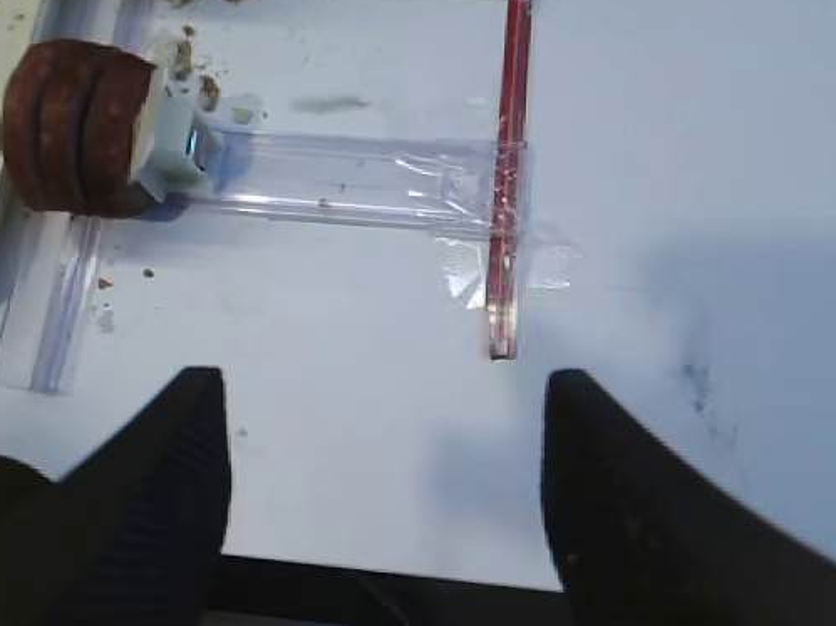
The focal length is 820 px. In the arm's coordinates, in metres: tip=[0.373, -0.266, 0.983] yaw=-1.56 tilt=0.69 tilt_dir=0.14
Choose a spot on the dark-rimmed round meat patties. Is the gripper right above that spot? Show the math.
Dark-rimmed round meat patties: pixel (76, 149)
Where the gripper would land: (435, 425)
Offset right in the image ≈ -0.118 m
Offset up in the image ≈ 0.088 m
Image right, in the arm's axes = (cos(yaw), sin(yaw)) = (cos(-1.56), sin(-1.56)) = (0.011, -1.000)
Image up, in the arm's axes = (-sin(yaw), cos(yaw)) = (1.000, 0.011)
Move = offset right × image right + offset up × image up = -0.118 × (0.011, -1.000) + 0.088 × (1.000, 0.011) = (0.087, 0.119) m
New position = tip + move = (0.373, -0.266) + (0.087, 0.119) = (0.460, -0.147) m
Distance to move = √(0.087² + 0.119²) = 0.147 m
Lined up (within 0.02 m)? 0.147 ≥ 0.02, so no
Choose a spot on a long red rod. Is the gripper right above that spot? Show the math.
Long red rod: pixel (513, 81)
Where the gripper would land: (435, 425)
Offset right in the image ≈ 0.033 m
Offset up in the image ≈ 0.138 m
Image right, in the arm's axes = (cos(yaw), sin(yaw)) = (cos(-1.56), sin(-1.56)) = (0.011, -1.000)
Image up, in the arm's axes = (-sin(yaw), cos(yaw)) = (1.000, 0.011)
Move = offset right × image right + offset up × image up = 0.033 × (0.011, -1.000) + 0.138 × (1.000, 0.011) = (0.138, -0.031) m
New position = tip + move = (0.373, -0.266) + (0.138, -0.031) = (0.511, -0.297) m
Distance to move = √(0.138² + (-0.031)²) = 0.141 m
Lined up (within 0.02 m)? 0.141 ≥ 0.02, so no
